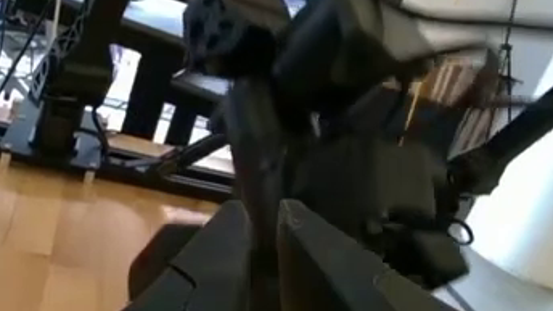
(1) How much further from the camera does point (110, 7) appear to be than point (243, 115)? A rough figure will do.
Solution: 23 centimetres
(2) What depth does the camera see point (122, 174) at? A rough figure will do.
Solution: 69 centimetres
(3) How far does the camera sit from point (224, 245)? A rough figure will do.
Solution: 8 centimetres
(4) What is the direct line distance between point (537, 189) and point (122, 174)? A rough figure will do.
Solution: 330 centimetres
